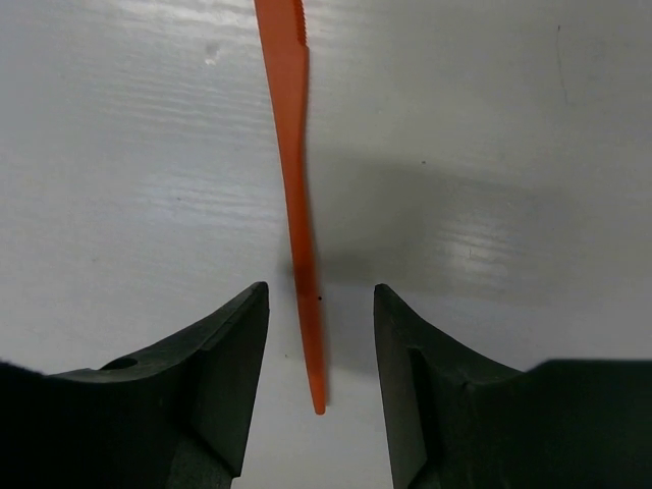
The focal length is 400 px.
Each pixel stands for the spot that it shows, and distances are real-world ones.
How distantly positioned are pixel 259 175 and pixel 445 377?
100 mm

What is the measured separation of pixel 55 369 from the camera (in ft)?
0.660

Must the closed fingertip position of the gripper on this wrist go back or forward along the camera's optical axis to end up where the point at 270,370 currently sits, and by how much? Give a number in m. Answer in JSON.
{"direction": "forward", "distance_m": 0.033}

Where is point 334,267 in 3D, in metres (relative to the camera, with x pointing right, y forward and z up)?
(0.000, 0.154, -0.010)

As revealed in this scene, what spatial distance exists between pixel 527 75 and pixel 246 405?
0.414 ft

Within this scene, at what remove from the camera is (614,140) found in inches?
4.76

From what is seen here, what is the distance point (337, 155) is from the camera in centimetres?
13.4

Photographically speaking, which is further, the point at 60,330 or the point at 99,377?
the point at 60,330

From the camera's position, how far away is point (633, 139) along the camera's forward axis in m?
0.120

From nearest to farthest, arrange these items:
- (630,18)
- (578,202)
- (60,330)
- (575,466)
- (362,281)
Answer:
(575,466)
(630,18)
(578,202)
(362,281)
(60,330)

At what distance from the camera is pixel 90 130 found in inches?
5.57

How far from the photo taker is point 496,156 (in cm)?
12.8

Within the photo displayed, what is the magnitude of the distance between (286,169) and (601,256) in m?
0.114

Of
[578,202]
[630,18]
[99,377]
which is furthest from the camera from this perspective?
[578,202]

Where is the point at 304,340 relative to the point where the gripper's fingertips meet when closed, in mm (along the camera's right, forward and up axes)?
(-7, 20, -23)

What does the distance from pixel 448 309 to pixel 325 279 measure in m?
0.049

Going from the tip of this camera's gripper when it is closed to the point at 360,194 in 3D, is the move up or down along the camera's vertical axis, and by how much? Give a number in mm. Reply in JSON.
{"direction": "up", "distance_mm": 36}

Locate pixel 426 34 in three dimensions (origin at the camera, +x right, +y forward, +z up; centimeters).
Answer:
(2.6, 11.5, 6.0)

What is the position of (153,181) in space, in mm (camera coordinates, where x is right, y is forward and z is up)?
(-67, 147, 22)

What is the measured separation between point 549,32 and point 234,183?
0.356ft

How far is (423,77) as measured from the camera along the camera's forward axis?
0.120m

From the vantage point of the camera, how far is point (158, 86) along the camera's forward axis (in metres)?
0.132

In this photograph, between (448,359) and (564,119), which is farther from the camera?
(564,119)

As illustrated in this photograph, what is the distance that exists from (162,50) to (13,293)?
13.7 cm

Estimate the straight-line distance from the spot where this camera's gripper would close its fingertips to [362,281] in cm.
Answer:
1.8

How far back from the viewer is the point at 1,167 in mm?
153

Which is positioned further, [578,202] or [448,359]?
[578,202]
